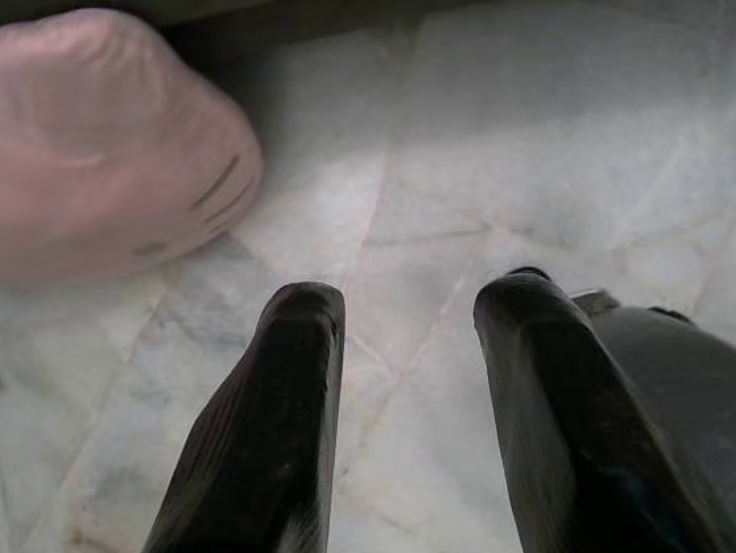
point [641, 166] depth value: 60.4 centimeters
sensor-to-point [463, 126] distance: 62.9 centimeters
point [1, 223] z-depth: 43.2 centimeters
3D distance between point [463, 126] and point [17, 353]: 65.8 centimeters
point [17, 353] compared to point [578, 186], nearer: point [578, 186]
point [453, 525] camera range: 65.0 centimeters
camera range to point [91, 24]: 34.2 centimeters
